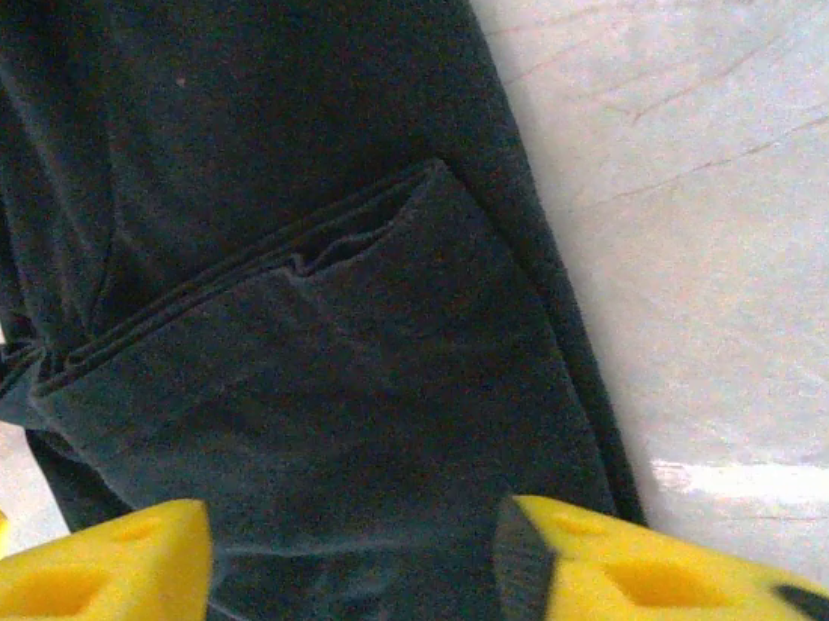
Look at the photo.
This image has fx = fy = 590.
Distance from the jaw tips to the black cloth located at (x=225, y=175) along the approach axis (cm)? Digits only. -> 7.9
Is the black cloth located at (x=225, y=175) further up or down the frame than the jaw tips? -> up
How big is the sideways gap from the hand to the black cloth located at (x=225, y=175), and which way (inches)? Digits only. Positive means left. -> 1.2
